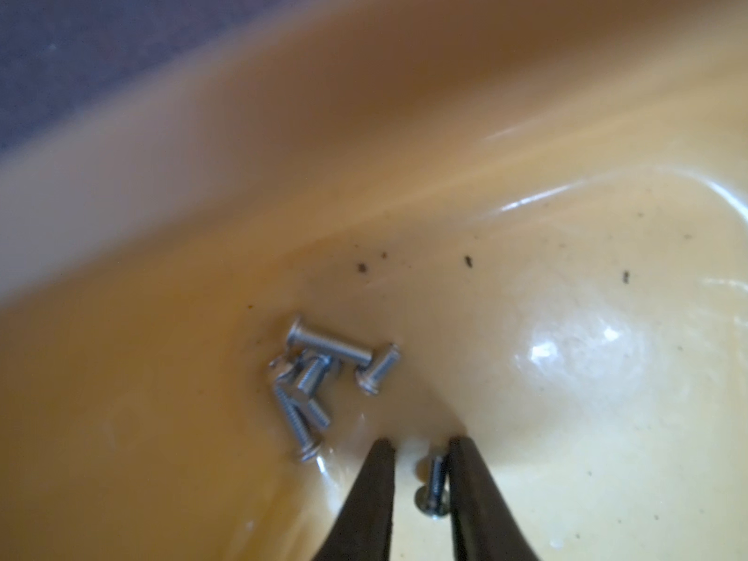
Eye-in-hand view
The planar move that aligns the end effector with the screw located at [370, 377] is 12 mm to the left and 28 mm up.
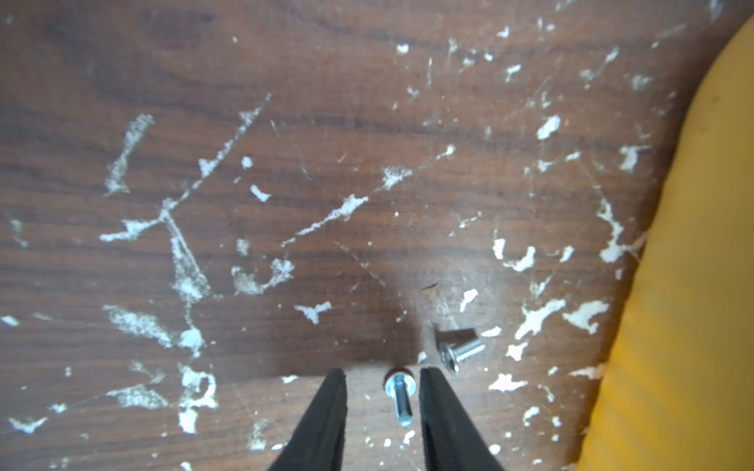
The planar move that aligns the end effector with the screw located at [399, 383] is 7 mm to the right and 6 mm down.
